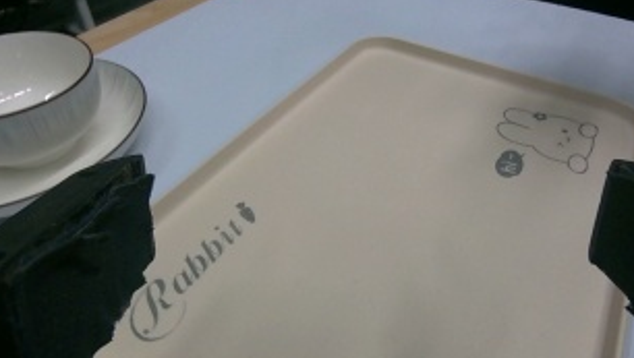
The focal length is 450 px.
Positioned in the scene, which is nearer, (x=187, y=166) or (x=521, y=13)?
(x=187, y=166)

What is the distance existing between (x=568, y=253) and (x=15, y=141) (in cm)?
34.4

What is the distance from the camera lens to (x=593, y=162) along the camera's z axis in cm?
32.6

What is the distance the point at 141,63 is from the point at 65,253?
1.393ft

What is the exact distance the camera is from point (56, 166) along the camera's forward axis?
321 mm

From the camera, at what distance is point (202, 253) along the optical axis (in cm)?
27.5

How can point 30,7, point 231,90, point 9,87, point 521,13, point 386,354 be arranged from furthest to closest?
point 30,7 → point 521,13 → point 231,90 → point 9,87 → point 386,354

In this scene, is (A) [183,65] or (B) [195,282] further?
(A) [183,65]

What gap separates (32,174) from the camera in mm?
314

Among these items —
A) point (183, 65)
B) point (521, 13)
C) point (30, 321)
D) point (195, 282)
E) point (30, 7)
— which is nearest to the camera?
point (30, 321)

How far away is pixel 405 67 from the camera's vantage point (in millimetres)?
427

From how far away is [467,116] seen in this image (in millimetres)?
369

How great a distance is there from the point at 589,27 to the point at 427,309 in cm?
41.6

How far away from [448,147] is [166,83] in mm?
260

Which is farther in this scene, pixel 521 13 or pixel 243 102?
pixel 521 13

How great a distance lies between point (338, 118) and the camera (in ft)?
1.21

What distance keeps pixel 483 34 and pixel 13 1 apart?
2142mm

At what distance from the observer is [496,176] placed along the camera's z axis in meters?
0.32

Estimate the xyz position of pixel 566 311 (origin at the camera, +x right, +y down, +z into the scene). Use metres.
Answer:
(0.136, 0.072, 0.243)

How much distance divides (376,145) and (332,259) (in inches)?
4.34

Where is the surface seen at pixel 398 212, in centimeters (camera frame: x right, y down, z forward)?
(5.4, 2.2, 29.6)

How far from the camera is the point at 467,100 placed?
38.5 centimetres

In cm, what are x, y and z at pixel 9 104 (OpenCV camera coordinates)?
(-22.7, -5.5, 33.4)
